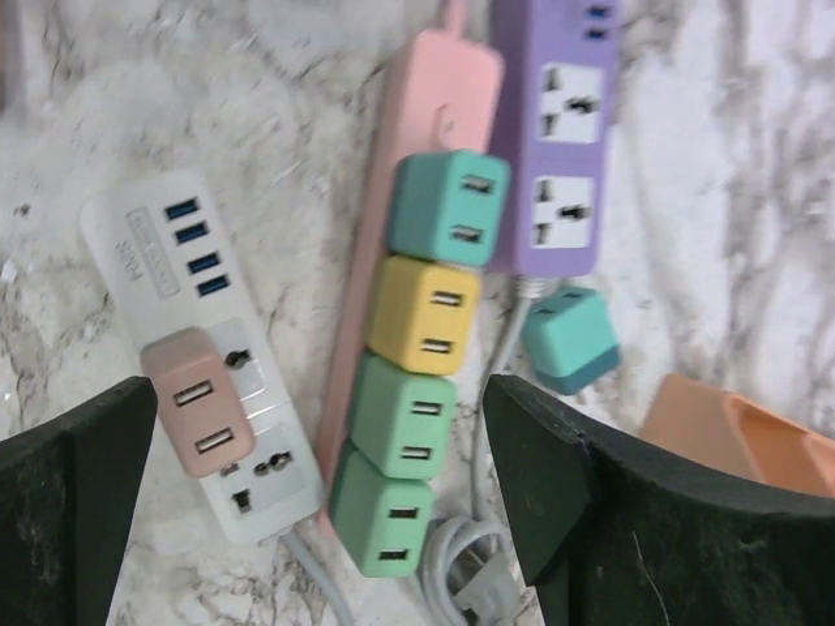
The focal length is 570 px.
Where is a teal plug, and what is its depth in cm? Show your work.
Location: (570, 339)
Edge pixels: (553, 294), (584, 386)
Size in pixels = sqrt((584 - 553)^2 + (386 - 294)^2) = 97 px
Real size ≈ 5.1 cm
Distance = focal length * real size / size in pixels = 570 * 5.1 / 97 = 30.0 cm
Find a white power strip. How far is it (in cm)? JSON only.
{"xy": [182, 261], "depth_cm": 21.6}
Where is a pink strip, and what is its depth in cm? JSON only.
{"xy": [429, 118], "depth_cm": 24.0}
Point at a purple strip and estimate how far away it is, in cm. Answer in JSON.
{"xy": [566, 131], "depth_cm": 26.2}
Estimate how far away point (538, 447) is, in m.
0.110
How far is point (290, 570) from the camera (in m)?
0.290
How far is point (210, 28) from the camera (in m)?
0.232
